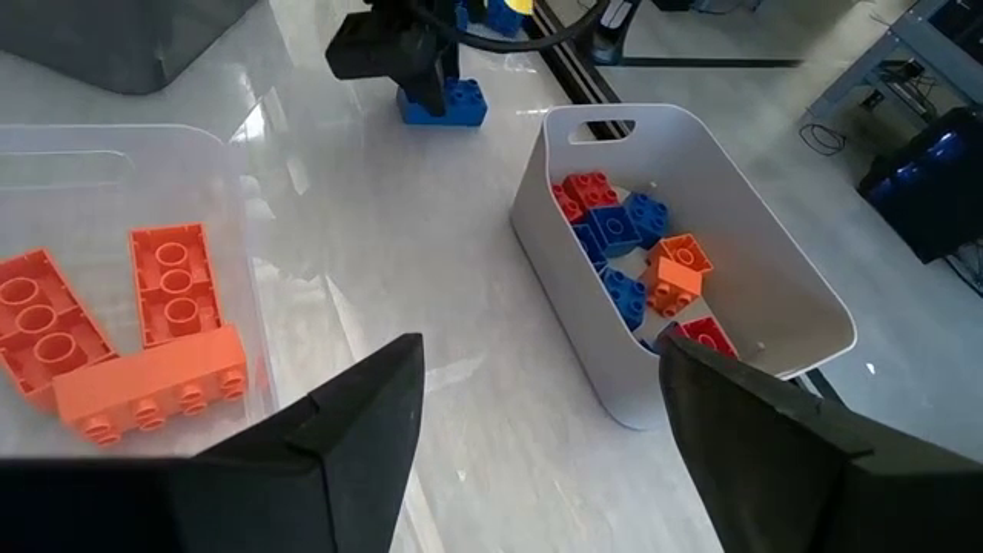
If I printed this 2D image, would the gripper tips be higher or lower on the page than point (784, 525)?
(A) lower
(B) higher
B
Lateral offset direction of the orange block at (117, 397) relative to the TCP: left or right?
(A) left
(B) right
A
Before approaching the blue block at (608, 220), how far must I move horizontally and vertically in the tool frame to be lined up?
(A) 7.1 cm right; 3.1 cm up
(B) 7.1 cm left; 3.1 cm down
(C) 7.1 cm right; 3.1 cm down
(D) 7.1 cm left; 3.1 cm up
C
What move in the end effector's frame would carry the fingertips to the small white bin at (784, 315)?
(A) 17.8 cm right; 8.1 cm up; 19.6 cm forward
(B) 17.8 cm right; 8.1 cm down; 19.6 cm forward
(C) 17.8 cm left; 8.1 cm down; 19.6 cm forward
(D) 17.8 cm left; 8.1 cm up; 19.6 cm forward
B
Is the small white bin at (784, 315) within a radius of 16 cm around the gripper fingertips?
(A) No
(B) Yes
A
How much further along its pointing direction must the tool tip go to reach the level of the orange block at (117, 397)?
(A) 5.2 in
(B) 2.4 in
B
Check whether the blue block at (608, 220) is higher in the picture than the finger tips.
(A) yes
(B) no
A
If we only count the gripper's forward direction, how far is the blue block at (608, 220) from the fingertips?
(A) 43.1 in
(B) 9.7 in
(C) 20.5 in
B
